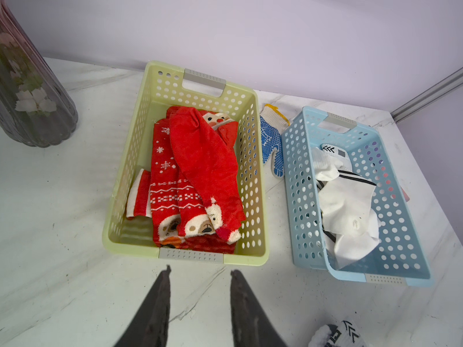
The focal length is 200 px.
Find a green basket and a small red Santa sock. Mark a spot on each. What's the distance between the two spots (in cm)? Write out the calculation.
Green basket: pixel (127, 235), depth ≈ 29.6 cm
Small red Santa sock: pixel (205, 157), depth ≈ 30.8 cm
Gap across the image ≈ 16.2 cm
Depth gap = 30.8 - 29.6 = 1.2 cm
Total distance = √(gap across the image² + depth gap²) = √(16.2² + 1.2²) = 16.2 cm
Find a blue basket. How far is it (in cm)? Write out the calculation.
Pixel: (396, 263)
Edge pixels: (347, 119), (363, 281)
Apparent size = √((363 - 347)² + (281 - 119)²) = 163 px
Real size ≈ 30.1 cm
Depth = focal length · real size / apparent size = 200 · 30.1 / 163 = 36.9 cm
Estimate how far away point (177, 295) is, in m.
0.28
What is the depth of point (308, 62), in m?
0.48
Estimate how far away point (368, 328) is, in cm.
34.2
